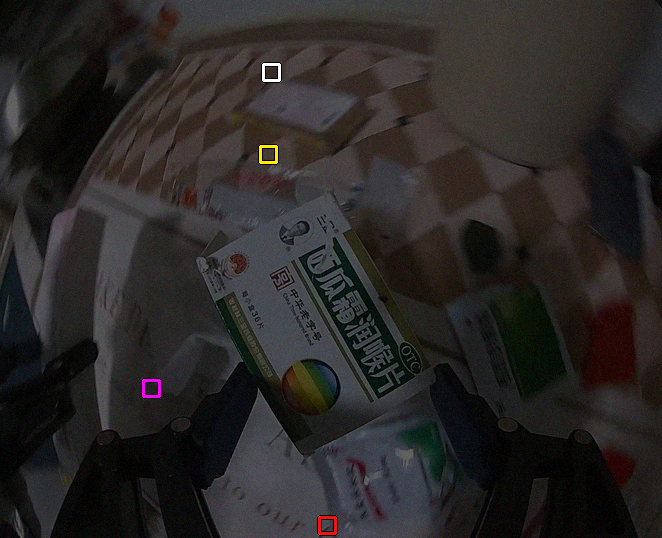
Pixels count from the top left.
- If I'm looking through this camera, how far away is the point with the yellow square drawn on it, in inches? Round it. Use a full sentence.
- The estimated depth of the point with the yellow square drawn on it from the camera is 9 inches.
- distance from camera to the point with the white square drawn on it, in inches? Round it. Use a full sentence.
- The estimated depth of the point with the white square drawn on it from the camera is 11 inches.
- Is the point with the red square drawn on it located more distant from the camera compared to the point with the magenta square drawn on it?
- Nope.
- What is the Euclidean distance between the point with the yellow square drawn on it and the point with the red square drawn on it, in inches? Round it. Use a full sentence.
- The direct distance between the point with the yellow square drawn on it and the point with the red square drawn on it works out to 11 inches.
